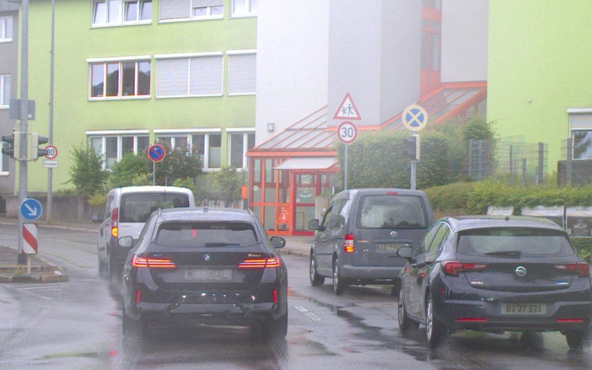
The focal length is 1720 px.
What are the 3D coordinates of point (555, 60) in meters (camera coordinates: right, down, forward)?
(8.64, -4.11, 57.55)

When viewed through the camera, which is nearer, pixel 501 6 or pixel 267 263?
pixel 267 263

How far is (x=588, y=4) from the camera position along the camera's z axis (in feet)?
187

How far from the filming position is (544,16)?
57.9 m

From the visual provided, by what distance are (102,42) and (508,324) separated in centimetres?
6125

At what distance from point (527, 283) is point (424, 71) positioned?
1711 inches

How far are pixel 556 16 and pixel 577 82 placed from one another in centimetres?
238

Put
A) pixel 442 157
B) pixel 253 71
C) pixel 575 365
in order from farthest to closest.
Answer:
pixel 253 71, pixel 442 157, pixel 575 365

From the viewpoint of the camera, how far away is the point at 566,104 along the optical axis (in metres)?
57.3

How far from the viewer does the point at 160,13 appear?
251ft

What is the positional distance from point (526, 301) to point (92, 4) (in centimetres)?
6187

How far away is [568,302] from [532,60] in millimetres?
41048

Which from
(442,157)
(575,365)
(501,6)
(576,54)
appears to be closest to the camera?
(575,365)

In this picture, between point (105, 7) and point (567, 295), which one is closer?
point (567, 295)

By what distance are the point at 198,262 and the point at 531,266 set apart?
3.57 metres

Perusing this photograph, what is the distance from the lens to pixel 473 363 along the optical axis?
1765 cm

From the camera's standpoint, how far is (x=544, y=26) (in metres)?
57.8

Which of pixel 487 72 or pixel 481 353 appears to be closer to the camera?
pixel 481 353

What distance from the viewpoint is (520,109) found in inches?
2296

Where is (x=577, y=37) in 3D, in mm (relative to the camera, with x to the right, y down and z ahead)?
(9271, -4829, 57077)

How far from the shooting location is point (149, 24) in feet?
248

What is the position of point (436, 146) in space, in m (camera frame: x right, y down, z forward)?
(3.90, -1.05, 47.91)

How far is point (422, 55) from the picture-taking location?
2398 inches
